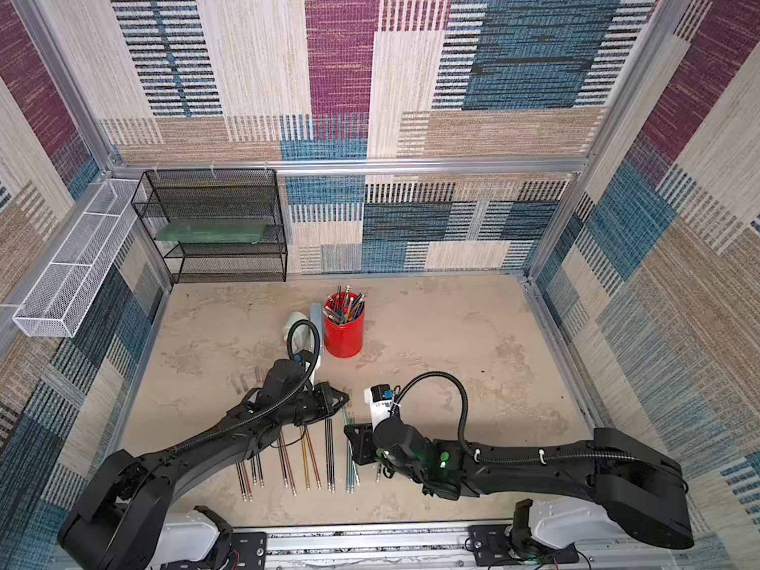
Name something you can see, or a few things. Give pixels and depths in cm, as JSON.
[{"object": "red striped pencil", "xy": [247, 485], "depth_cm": 83.1}, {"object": "green board on shelf", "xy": [177, 230], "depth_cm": 100.1}, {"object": "red pencil holder cup", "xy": [344, 311], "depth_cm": 96.4}, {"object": "black wire mesh shelf", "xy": [208, 226], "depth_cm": 99.4}]
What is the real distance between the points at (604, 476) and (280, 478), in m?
0.606
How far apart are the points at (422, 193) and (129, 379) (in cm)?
95.9
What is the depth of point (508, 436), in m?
0.899
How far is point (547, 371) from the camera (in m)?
1.013
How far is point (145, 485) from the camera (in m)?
0.432
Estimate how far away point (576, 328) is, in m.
1.061
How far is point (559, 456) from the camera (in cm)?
49.4
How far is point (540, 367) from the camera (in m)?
1.023
